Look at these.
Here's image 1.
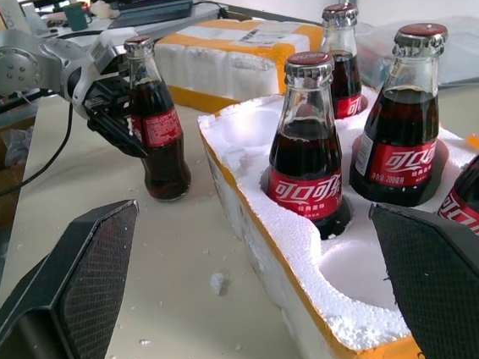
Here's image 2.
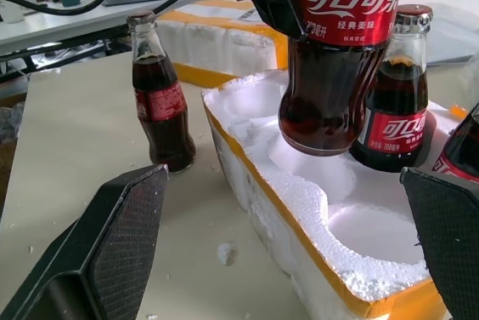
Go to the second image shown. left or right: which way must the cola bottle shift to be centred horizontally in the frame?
Right.

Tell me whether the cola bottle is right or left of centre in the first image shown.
Left.

